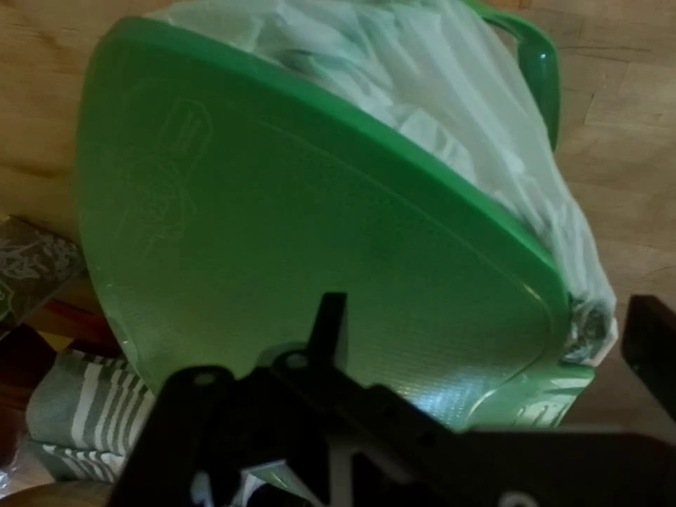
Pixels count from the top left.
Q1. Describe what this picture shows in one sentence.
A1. A green plastic lid or bin with a whitish plastic bag bunched along its edge sits on a wooden surface, with a striped cloth at the lower left and dark gripper parts in the foreground.

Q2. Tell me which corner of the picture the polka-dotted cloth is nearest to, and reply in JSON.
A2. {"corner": "lower left", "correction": "the cloth is striped, not polka-dotted"}

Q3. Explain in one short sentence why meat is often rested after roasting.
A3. Resting helps the meat hold on to its juices when it is cut.

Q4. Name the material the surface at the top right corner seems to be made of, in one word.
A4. Wood

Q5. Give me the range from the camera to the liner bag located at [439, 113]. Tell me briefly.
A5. About 15.6 cm.

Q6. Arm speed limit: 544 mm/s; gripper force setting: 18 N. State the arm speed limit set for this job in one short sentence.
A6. The arm speed limit is 544 mm/s.

